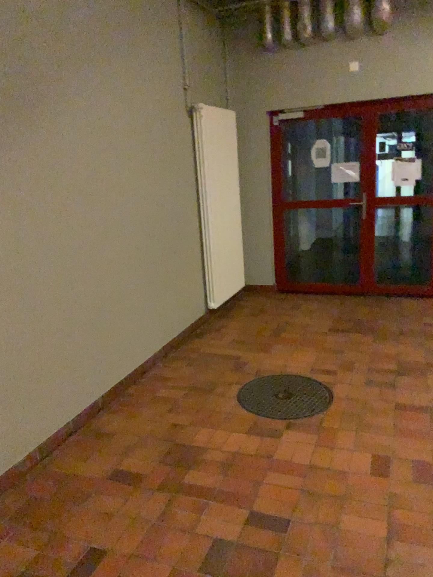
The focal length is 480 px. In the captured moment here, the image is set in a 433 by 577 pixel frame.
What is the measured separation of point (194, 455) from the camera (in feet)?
8.88

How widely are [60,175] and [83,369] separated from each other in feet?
4.11

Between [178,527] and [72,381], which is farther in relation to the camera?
[72,381]

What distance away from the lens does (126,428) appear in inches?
119

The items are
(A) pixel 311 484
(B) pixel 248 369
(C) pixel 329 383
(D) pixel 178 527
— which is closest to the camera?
(D) pixel 178 527

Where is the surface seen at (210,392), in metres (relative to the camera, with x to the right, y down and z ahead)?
(-0.04, 0.79, 3.45)

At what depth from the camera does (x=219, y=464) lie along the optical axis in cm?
261

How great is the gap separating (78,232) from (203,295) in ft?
6.55

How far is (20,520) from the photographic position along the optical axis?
2275 millimetres

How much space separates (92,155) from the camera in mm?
3186

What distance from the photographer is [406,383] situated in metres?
3.38

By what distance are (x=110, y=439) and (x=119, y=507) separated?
0.62m

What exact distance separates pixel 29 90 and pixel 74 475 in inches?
83.3

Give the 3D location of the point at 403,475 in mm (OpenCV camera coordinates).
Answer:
(945, 972, 2408)

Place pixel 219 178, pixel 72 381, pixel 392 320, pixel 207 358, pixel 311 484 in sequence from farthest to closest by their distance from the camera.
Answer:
1. pixel 219 178
2. pixel 392 320
3. pixel 207 358
4. pixel 72 381
5. pixel 311 484

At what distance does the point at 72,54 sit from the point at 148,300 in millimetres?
1884

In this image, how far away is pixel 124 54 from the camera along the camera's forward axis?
3.47 m

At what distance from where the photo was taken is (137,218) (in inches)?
148

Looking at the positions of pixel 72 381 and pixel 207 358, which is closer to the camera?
pixel 72 381

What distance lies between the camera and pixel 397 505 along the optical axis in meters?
2.21

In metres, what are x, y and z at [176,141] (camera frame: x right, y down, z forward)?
(-0.36, -1.27, 4.36)

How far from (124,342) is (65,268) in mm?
894

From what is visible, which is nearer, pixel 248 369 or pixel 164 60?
pixel 248 369
